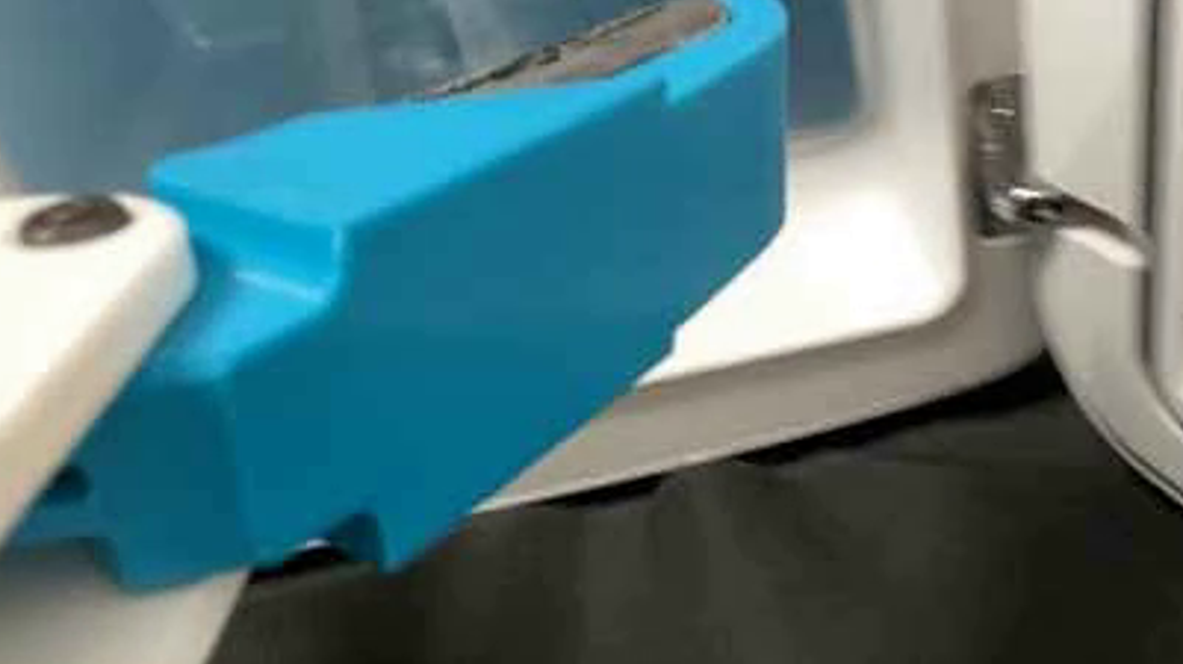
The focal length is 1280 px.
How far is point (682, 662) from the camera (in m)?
0.241
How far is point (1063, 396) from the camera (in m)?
0.279
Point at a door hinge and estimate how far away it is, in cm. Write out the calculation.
Location: (1013, 202)
Edge pixels: (1007, 75), (1033, 232)
Span in the image = sqrt((1033 - 1007)^2 + (232 - 75)^2) = 159 px
Actual span ≈ 3.0 cm
Depth = focal length * actual span / span in the image = 1280 * 3.0 / 159 = 24.2 cm
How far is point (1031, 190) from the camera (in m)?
0.237
